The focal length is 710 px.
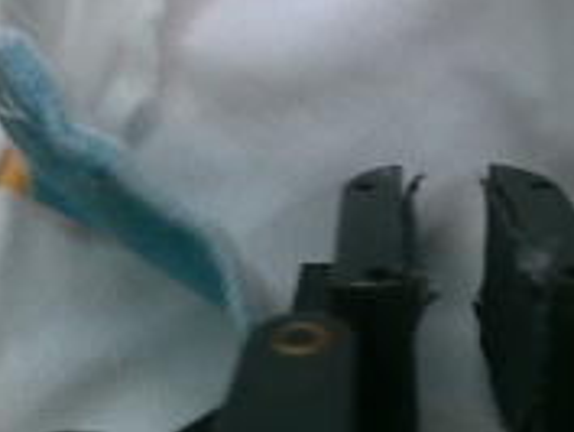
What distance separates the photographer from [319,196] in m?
0.097

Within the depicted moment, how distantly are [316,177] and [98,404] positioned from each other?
40 millimetres

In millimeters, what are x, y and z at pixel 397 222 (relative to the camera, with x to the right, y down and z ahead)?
(13, 1, 83)

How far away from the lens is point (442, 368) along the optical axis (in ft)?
0.293

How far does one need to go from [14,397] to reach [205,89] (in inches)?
1.86

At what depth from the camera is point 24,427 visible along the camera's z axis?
0.306ft

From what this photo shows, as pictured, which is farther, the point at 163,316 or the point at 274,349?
the point at 163,316

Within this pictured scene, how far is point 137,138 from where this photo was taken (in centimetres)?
10.2

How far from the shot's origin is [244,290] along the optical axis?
8.8 cm

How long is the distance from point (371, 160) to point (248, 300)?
0.026 meters

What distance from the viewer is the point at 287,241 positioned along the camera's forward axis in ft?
0.319

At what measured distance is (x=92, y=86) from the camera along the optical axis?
10.4cm

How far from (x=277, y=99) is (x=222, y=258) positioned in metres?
0.032

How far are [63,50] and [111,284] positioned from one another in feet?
0.114

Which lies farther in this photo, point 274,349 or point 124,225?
point 124,225

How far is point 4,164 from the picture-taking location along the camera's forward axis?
100 mm

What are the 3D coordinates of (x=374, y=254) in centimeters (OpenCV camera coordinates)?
(1.0, 0.4, 7.7)

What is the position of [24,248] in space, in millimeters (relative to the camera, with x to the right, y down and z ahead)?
(-34, 4, 98)

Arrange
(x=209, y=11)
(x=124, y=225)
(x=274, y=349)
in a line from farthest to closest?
(x=209, y=11) > (x=124, y=225) > (x=274, y=349)

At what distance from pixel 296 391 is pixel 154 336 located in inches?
1.55

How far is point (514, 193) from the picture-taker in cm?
8.4

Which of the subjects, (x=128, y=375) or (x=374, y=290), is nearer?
(x=374, y=290)

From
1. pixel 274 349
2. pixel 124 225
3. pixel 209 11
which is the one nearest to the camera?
pixel 274 349
